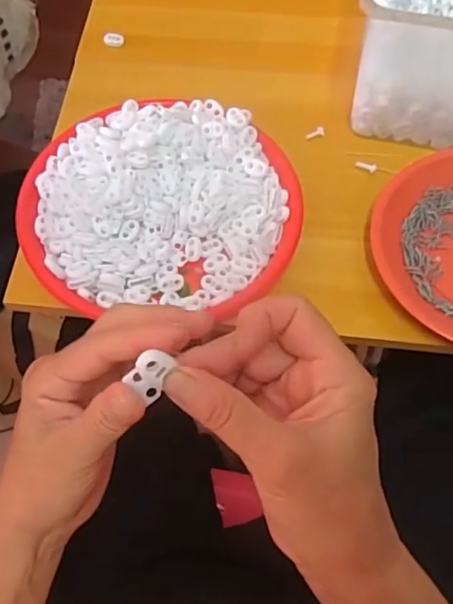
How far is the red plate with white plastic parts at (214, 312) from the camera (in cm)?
49.7
